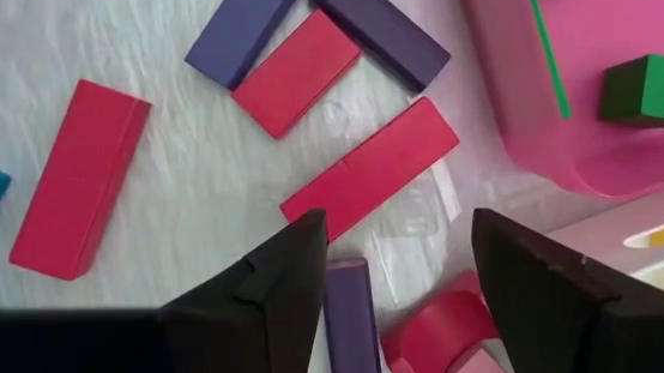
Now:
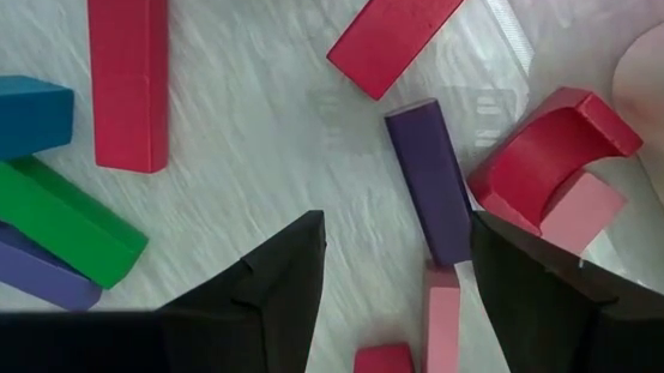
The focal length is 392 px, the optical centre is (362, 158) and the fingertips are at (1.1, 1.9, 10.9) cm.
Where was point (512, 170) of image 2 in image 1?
[420, 338]
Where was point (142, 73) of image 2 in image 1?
[98, 181]
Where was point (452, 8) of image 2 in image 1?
[396, 189]
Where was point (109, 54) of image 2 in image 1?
[71, 158]
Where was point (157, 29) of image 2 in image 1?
[127, 145]
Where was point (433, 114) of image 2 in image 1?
[361, 274]
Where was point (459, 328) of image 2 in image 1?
out of view
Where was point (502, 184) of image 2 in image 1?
[411, 350]
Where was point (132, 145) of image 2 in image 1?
[58, 247]
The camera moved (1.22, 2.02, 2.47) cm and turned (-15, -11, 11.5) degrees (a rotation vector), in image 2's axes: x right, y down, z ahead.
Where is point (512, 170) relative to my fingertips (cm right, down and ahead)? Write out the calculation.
Same point in image 1: (420, 338)
Lens distortion: small
Without the rotation = (420, 338) rotated by (15, 11, -11.5) degrees = (517, 210)
Parallax in y = 210 - 170 = 40 px
Pixels from centre = 210 - 158 = 52 px
Depth = (focal length * move down - pixels from centre * move ahead) / parallax = (392 * 2.02 - 52 * 2.47) / 40 = (791.84 - 128.44) / 40 = 663.4 / 40 = 16.6 cm
Right of the camera = (x - centre x) * depth / focal length = (512 - 362) * 16.6 / 392 = 6.4 cm
Down from the camera = (y - centre y) * depth / focal length = (170 - 158) * 16.6 / 392 = 0.5 cm
From the fingertips = (right, down, depth) - fingertips = (6.4, 0.5, 16.6) - (1.1, 1.9, 10.9) = (5.3, -1.4, 5.7) cm
Between the fingers? no
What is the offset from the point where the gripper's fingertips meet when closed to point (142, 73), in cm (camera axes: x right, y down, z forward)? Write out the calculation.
Same point in image 1: (98, 181)
Lens distortion: small
Without the rotation = (98, 181) rotated by (15, 11, -11.5) degrees = (194, 121)
Parallax in x = 194 - 142 = 52 px
Pixels from centre = 194 - 362 = -168 px
Depth = (focal length * move right - pixels from centre * move ahead) / parallax = (392 * 1.22 - (-168) * 2.47) / 52 = (478.24 - (-414.96)) / 52 = 893.2 / 52 = 17.2 cm
Right of the camera ~ -9.8 cm
Down from the camera ~ -3.8 cm
From the fingertips = (right, down, depth) - fingertips = (-9.8, -3.8, 17.2) - (1.1, 1.9, 10.9) = (-10.9, -5.7, 6.3) cm
Between the fingers? no
